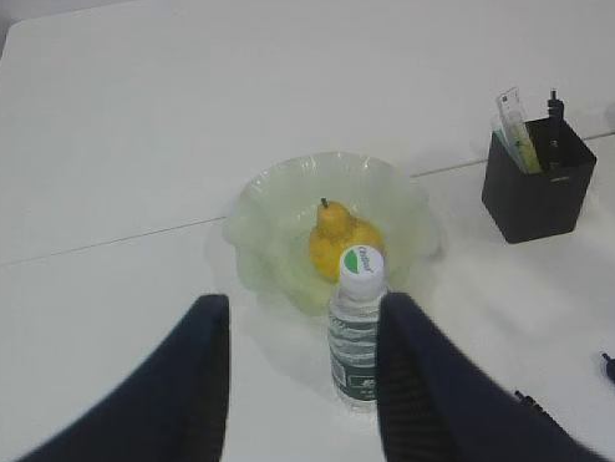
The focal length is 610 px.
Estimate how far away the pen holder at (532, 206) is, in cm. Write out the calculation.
Real span: about 12.6 cm
Edge pixels: (527, 239), (549, 119)
Apparent span = sqrt((549 - 527)^2 + (239 - 119)^2) = 122 px
Distance = focal length * real span / apparent span = 610 * 12.6 / 122 = 63.0 cm
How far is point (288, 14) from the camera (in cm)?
105.4
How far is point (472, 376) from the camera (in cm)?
8.7
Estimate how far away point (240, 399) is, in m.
0.551
